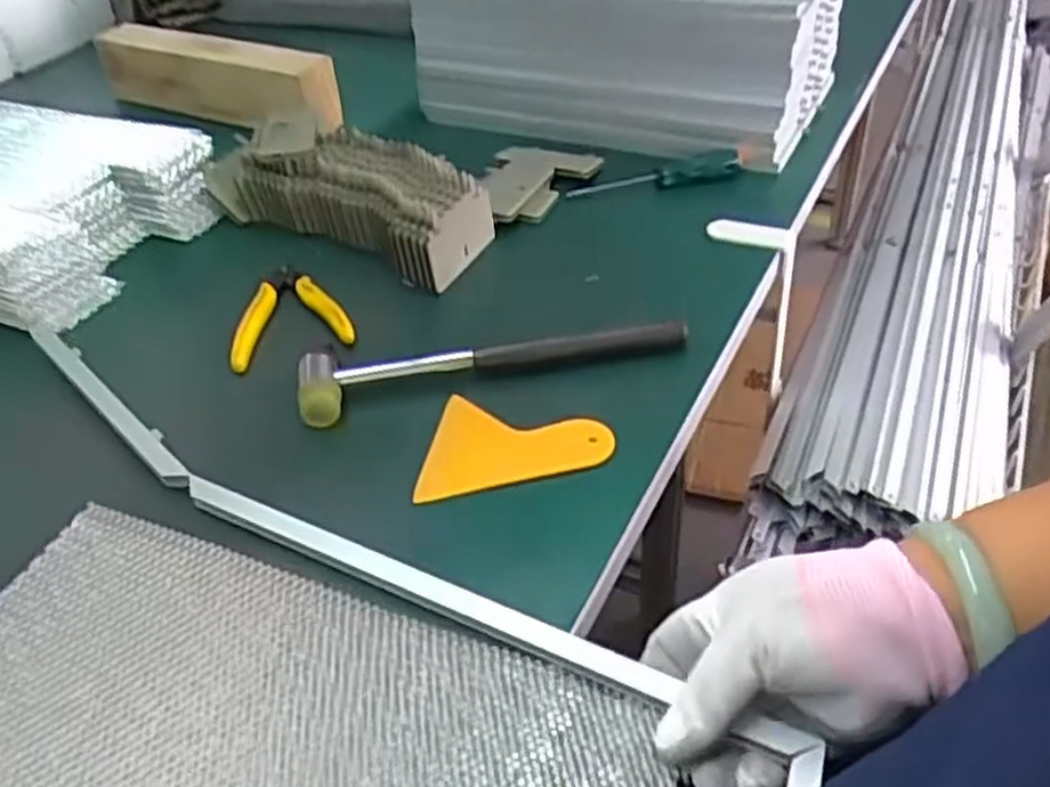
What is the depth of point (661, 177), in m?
0.714
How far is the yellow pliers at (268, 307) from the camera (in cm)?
61.5
